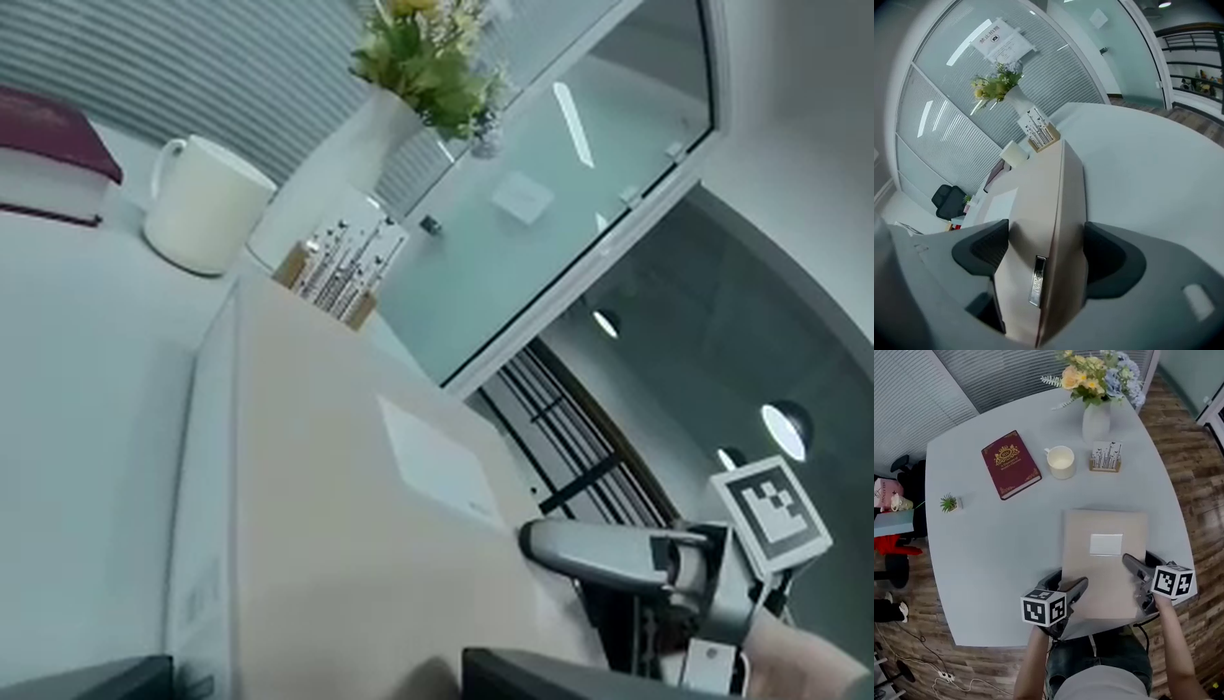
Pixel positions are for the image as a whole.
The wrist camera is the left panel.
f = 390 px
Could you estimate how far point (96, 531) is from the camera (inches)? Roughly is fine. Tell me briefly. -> The range from the camera to point (96, 531) is 3 in.
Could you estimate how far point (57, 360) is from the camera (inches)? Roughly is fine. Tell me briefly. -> The range from the camera to point (57, 360) is 5 in.
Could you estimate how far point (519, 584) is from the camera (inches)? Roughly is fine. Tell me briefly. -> The range from the camera to point (519, 584) is 5 in.
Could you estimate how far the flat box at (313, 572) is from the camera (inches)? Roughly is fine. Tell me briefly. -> The range from the camera to the flat box at (313, 572) is 3 in.
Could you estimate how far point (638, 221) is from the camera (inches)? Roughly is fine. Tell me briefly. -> The range from the camera to point (638, 221) is 70 in.
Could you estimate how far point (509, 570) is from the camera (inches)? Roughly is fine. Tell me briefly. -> The range from the camera to point (509, 570) is 5 in.
